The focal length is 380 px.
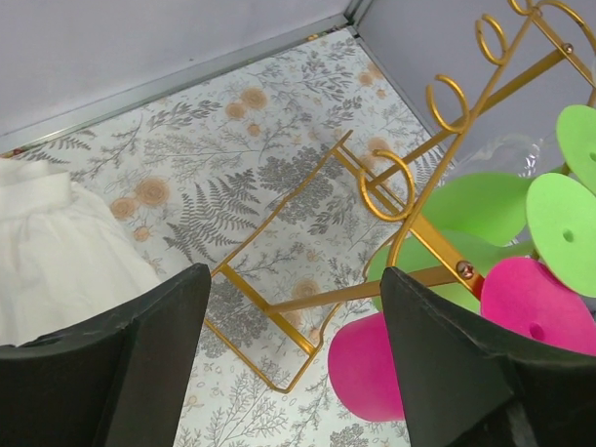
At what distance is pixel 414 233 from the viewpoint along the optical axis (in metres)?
0.179

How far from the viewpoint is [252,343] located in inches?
18.20

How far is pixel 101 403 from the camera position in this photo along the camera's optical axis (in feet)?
0.229

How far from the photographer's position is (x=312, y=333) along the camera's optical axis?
492 mm

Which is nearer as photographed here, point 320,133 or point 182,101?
point 182,101

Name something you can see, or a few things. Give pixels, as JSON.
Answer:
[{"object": "rack", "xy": [415, 180]}, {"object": "pink glass", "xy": [370, 371]}]

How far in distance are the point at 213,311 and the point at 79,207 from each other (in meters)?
0.188

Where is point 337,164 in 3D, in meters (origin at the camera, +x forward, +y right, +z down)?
(0.594, 0.062, -0.092)

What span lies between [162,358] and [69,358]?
1.63 inches

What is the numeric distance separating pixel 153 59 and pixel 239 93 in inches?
4.98

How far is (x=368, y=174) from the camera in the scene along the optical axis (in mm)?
602

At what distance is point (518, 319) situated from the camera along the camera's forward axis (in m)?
0.179

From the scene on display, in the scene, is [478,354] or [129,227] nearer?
[478,354]

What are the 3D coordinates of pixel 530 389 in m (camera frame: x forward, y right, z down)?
(0.052, 0.032, 0.023)

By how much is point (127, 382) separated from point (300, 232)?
0.456m

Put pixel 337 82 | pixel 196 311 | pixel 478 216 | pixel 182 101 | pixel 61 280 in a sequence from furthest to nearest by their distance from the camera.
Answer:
1. pixel 337 82
2. pixel 182 101
3. pixel 61 280
4. pixel 478 216
5. pixel 196 311

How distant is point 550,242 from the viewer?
0.209 m

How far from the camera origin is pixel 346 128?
62.4 cm
